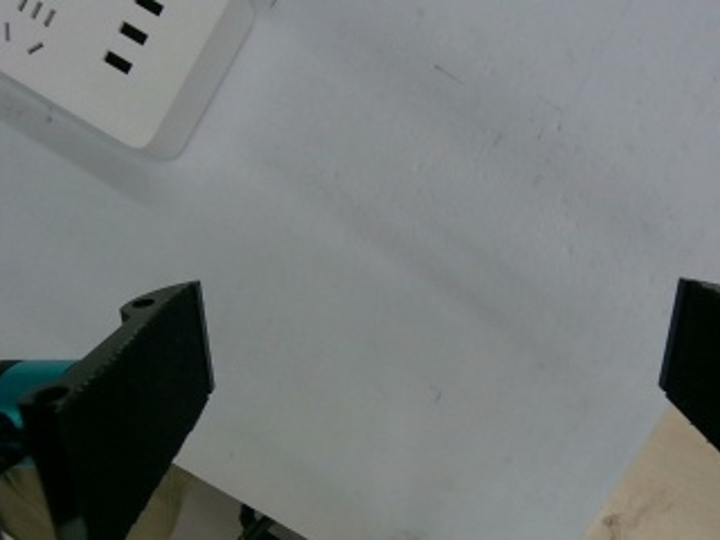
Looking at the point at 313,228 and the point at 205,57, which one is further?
the point at 313,228

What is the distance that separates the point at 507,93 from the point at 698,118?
0.308 feet

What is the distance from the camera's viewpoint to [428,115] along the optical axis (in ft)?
0.770

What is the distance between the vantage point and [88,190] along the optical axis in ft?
0.810

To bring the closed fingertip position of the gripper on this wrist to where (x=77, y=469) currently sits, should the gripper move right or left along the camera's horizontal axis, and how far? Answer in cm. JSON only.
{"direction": "left", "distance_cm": 4.9}

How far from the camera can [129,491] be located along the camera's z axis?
7.4 centimetres

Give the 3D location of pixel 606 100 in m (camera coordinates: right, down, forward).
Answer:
(0.119, -0.082, 0.230)

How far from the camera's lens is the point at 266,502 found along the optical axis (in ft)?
0.833

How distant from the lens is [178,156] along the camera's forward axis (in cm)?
24.3

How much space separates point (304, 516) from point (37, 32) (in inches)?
10.11

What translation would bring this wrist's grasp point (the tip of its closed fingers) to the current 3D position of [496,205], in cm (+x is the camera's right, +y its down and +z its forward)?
(5.3, -3.8, 12.4)

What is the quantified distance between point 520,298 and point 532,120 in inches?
3.41

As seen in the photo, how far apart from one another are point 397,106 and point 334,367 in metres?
0.132

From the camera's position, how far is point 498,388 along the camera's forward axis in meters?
0.243

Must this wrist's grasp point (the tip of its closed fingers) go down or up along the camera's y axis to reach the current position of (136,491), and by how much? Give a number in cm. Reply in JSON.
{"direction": "down", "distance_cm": 2.7}

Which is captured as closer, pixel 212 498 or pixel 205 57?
pixel 205 57

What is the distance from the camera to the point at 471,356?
242 mm

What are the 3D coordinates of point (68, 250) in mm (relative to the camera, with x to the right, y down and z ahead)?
(-145, -10, 250)

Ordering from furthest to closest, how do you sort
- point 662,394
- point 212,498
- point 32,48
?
point 212,498
point 662,394
point 32,48

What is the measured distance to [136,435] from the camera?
0.250ft

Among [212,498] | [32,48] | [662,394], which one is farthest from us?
[212,498]

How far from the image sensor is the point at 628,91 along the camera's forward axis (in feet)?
0.751

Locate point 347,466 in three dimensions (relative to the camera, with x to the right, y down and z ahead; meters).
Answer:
(-0.006, 0.101, 0.250)

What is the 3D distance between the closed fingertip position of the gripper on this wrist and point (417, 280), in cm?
13.0

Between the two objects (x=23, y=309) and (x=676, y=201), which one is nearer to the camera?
(x=676, y=201)

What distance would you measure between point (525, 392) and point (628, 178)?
117 millimetres

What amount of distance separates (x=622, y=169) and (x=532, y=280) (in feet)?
0.226
